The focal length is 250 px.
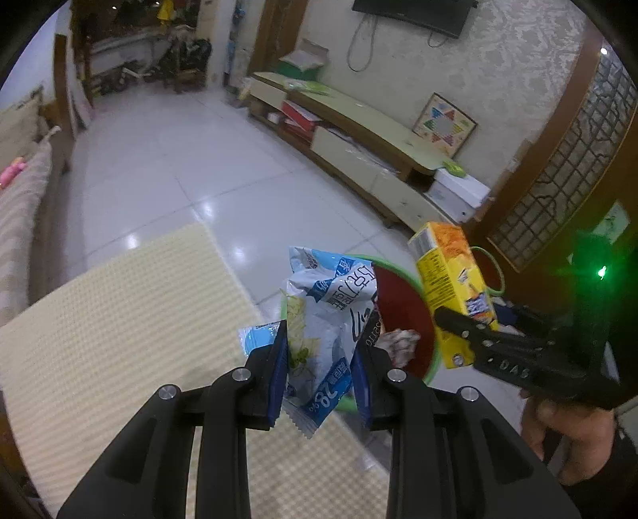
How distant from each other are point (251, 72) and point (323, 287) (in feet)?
9.111

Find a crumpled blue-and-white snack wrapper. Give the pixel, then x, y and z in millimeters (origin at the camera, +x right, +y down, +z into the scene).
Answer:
(327, 315), at (4, 18, 98)

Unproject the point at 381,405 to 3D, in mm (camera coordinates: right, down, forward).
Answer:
(20, 43, 67)

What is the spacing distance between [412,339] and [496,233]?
1097mm

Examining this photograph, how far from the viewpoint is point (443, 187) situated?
96.4 centimetres

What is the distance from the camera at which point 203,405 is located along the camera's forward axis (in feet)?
0.211

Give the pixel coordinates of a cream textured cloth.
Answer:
(119, 319)

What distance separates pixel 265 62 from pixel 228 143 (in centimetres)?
114.1

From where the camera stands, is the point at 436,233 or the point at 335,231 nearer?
the point at 436,233

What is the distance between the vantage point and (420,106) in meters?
1.094

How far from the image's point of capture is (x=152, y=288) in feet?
1.018

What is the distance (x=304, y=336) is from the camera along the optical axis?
0.098 meters

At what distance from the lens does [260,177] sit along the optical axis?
1.248m

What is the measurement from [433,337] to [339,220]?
2.998 feet

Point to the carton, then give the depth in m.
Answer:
(450, 279), 0.192 m

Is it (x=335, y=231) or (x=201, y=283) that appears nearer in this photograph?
(x=201, y=283)

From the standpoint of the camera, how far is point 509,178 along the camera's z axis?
876 millimetres

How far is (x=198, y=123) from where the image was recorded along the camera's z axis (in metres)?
1.519

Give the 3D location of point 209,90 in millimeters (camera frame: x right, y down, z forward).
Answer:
(-1275, -2079, 2085)

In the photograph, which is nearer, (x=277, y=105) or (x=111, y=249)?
(x=111, y=249)
